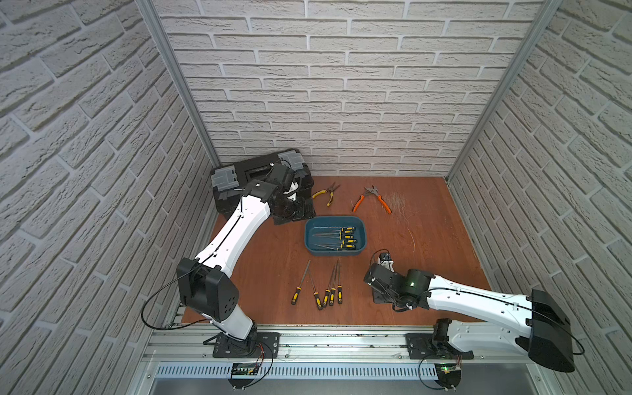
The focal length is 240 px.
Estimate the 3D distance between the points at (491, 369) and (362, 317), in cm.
39.9
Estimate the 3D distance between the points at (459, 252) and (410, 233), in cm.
19.8
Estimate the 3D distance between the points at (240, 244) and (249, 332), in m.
0.31
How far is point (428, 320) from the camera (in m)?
0.81
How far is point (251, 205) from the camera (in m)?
0.54
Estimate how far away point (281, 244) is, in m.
0.99
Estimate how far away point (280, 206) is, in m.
0.61
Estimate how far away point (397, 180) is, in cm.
122.8
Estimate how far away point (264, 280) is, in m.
0.89
